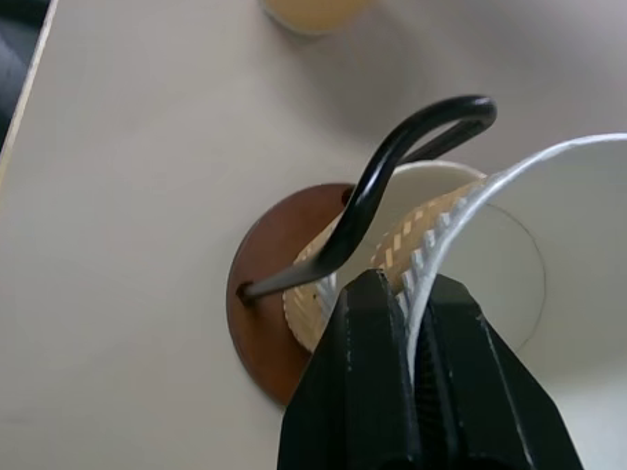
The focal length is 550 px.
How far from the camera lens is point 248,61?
0.26m

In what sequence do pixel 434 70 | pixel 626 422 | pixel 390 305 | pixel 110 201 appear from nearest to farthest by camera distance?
pixel 390 305 → pixel 626 422 → pixel 110 201 → pixel 434 70

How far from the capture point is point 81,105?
22.9cm

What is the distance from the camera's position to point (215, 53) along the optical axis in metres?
0.25

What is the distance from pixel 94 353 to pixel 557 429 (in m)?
0.19

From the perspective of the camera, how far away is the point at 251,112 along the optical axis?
0.831 ft

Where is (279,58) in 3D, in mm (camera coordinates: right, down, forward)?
(-17, -86, 263)

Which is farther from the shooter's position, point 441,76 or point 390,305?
point 441,76

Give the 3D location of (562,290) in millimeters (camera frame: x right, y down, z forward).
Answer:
(65, 14, 139)

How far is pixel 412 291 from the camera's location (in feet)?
0.25

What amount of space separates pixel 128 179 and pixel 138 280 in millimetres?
42

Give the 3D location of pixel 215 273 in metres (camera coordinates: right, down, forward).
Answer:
(-0.041, 0.016, 0.233)

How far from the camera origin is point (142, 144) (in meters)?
0.23

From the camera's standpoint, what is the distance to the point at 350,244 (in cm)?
11.1

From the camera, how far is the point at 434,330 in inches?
2.79

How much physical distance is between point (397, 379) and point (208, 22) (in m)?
0.23

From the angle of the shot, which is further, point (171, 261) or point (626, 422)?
point (171, 261)

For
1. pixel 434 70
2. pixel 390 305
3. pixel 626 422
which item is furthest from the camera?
pixel 434 70

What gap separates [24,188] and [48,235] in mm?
21

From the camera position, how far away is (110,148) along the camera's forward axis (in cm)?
23.0

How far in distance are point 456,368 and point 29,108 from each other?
0.709ft

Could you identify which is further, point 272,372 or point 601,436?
point 272,372

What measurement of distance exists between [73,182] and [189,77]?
0.225 ft
